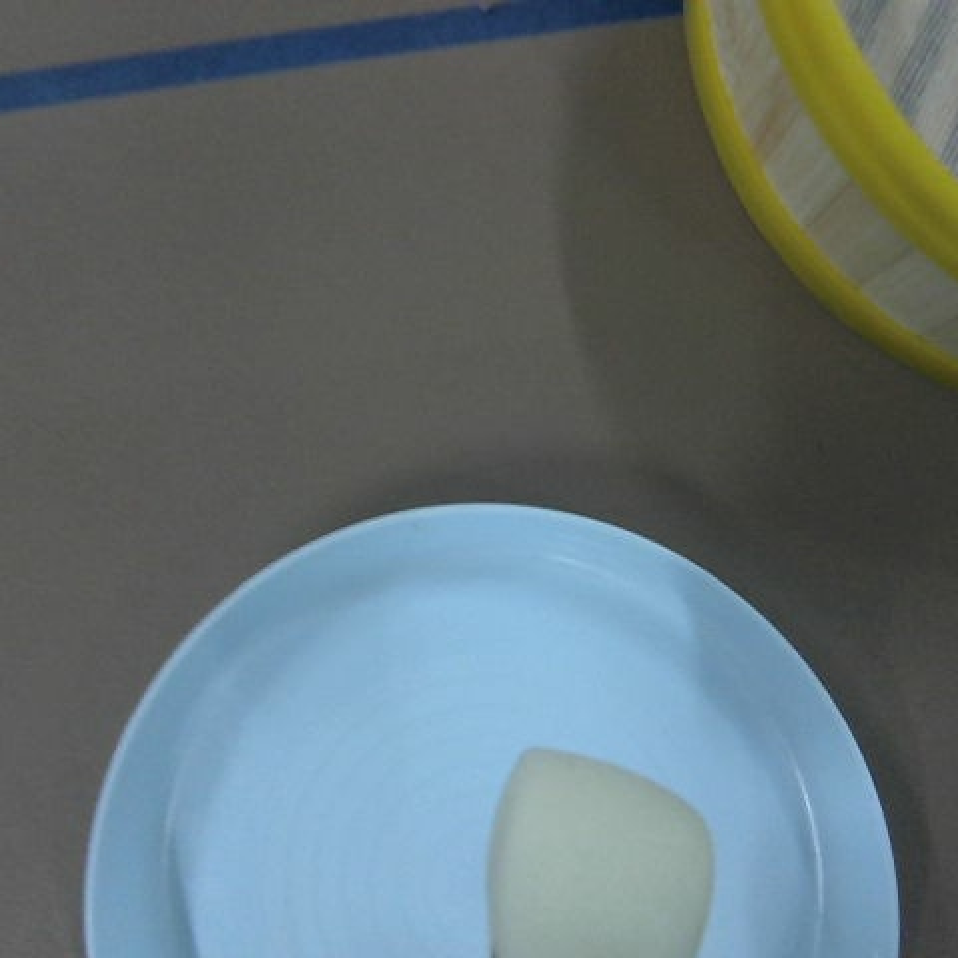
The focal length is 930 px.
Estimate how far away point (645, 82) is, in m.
0.230
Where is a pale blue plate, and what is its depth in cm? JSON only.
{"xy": [318, 753], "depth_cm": 22.0}
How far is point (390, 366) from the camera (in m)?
0.229
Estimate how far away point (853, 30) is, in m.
0.203
